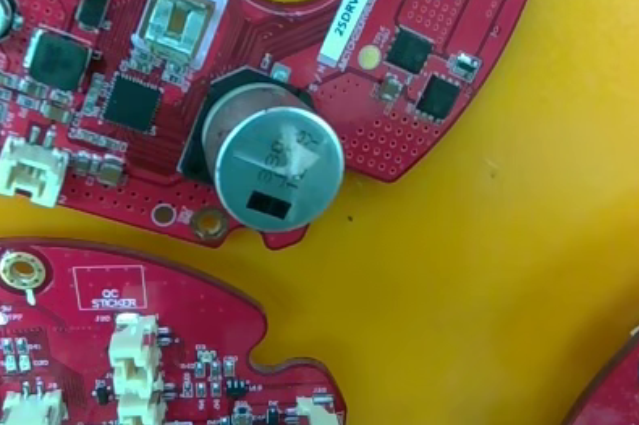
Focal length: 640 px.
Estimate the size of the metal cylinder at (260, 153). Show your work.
Physical size ≈ 2.0 cm
Edges: (211, 110), (324, 208)
Apparent size = √((324 - 211)² + (208 - 110)²) = 150 px
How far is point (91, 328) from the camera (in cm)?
9.5
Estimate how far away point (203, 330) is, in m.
0.097
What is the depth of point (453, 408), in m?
0.119
